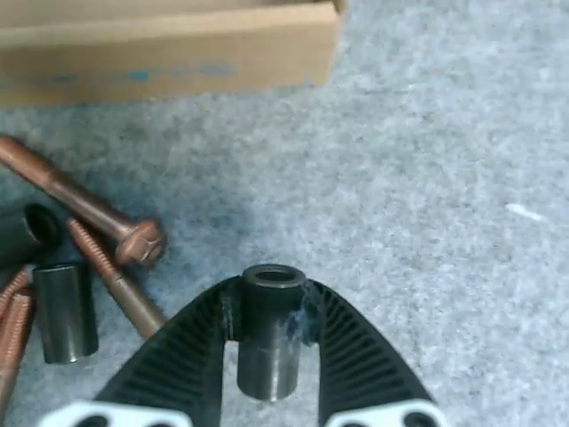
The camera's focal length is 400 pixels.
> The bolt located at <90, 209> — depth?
14.6 cm
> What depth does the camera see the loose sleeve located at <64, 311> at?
14.0 cm
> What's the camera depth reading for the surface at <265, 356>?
11.2 cm
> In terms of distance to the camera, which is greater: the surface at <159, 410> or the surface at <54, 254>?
the surface at <54, 254>
